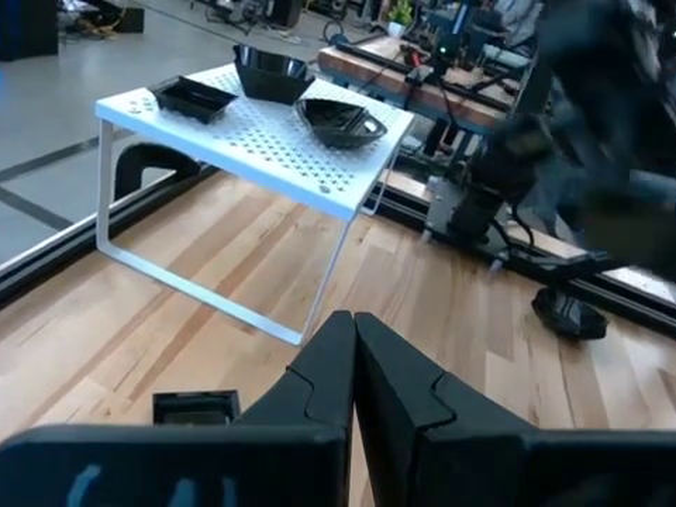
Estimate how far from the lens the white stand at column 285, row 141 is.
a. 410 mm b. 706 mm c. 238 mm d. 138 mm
a
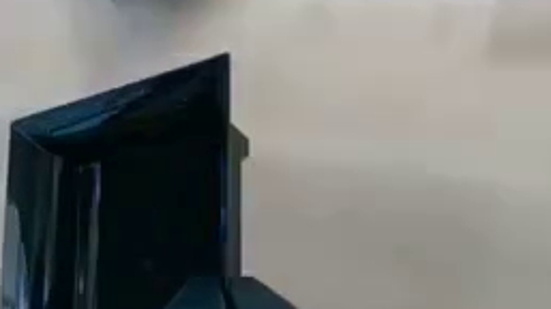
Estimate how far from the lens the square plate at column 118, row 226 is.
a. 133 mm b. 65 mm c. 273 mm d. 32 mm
a
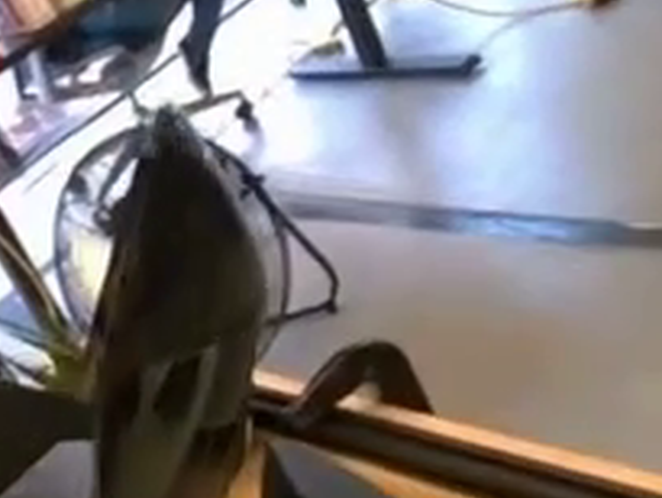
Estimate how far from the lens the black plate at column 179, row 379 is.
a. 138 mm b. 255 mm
a
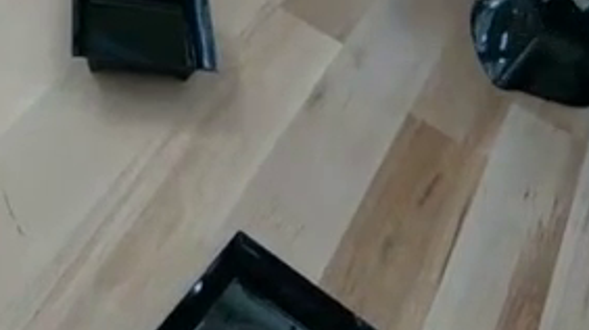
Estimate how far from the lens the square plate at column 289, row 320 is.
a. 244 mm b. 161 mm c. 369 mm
a
